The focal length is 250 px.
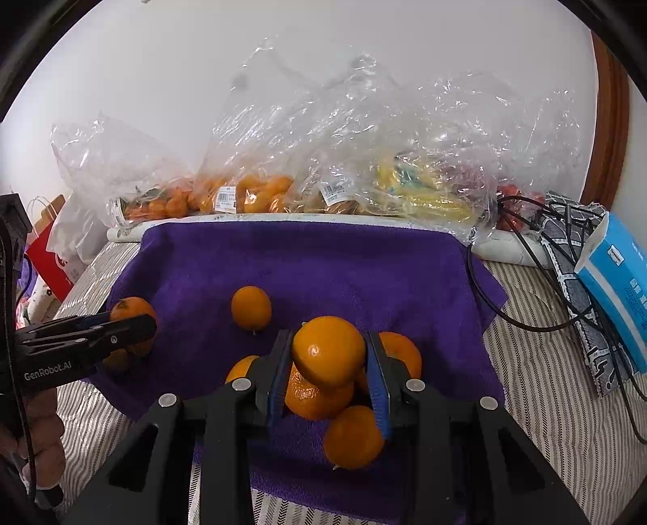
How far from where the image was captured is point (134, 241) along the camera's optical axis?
1.077 ft

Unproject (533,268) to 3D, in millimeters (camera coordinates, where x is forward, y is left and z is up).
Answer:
(208, -227, 7)

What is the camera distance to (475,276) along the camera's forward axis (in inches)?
7.27

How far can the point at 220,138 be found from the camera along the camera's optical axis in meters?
0.299

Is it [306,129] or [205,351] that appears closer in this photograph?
[205,351]

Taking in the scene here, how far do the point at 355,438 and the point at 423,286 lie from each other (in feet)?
0.423

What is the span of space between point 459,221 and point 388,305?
105 millimetres

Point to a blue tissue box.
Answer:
(618, 291)

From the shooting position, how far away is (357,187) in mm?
245

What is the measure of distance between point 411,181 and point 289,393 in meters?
0.218

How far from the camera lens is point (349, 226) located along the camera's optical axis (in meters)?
0.222

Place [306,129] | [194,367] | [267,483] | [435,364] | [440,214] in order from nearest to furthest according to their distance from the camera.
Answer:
1. [267,483]
2. [435,364]
3. [194,367]
4. [440,214]
5. [306,129]

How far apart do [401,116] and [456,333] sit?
234 mm

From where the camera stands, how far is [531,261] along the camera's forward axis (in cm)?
19.9

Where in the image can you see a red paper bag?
(48, 258)

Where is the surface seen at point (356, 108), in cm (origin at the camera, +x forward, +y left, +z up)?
(25.1, -3.4, 20.2)

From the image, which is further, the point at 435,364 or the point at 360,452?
the point at 435,364

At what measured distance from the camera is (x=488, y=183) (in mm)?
182

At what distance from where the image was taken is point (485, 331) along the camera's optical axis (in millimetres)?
169
